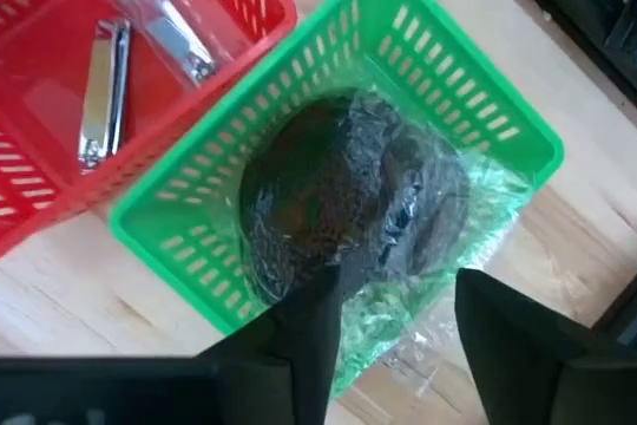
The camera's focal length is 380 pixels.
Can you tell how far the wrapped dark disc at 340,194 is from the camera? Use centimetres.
15.0 centimeters.
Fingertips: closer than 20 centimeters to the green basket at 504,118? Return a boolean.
true
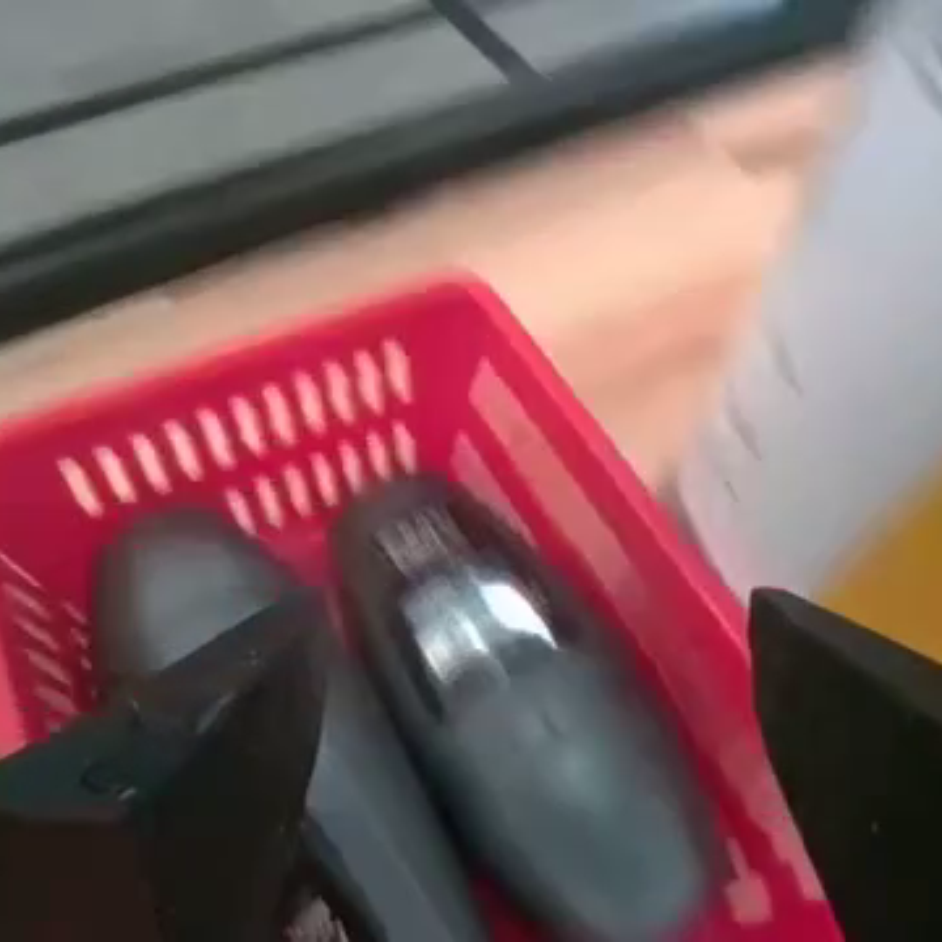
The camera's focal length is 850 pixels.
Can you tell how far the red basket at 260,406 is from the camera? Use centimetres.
17.7 centimeters.
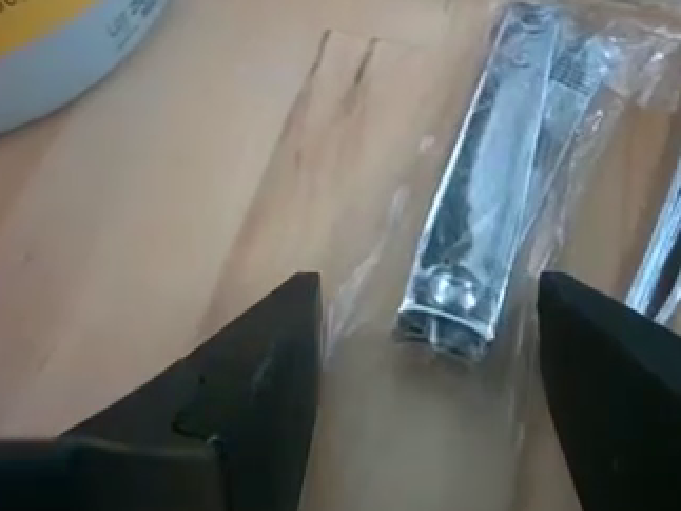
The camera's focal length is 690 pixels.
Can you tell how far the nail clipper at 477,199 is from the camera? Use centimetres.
12.0 centimeters.
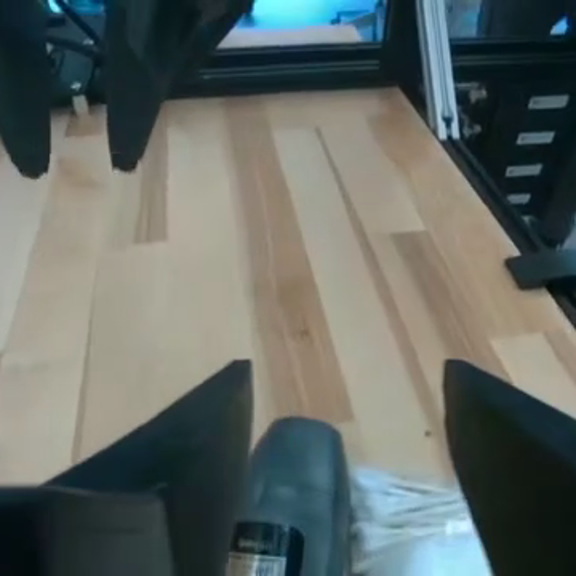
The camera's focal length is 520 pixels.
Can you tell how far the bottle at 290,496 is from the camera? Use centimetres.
18.1 centimeters.
